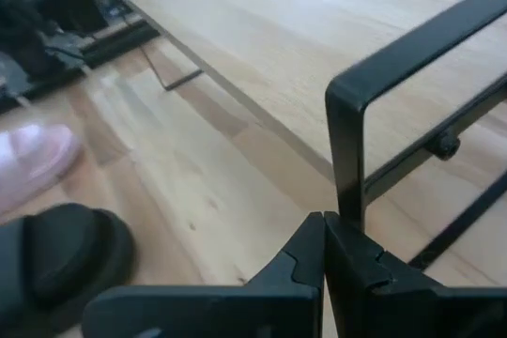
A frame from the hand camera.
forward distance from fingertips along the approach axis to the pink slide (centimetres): 22.4
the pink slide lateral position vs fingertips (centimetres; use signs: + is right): -29.8
